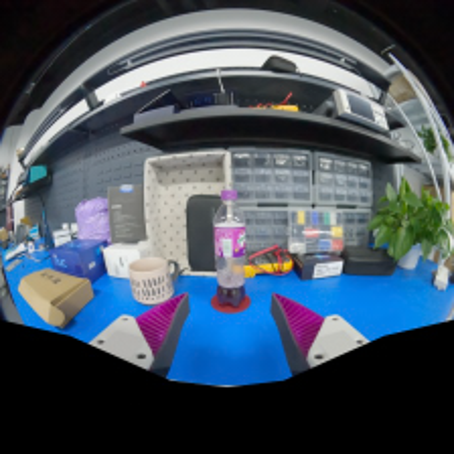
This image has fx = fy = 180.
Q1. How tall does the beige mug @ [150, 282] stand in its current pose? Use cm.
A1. 8.8

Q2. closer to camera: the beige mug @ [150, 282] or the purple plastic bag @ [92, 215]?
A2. beige mug

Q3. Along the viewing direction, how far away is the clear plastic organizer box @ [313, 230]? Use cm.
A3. 49.5

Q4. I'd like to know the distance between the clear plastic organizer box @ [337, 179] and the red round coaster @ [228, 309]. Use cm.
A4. 53.1

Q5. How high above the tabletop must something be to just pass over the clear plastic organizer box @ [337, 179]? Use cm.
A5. 35.9

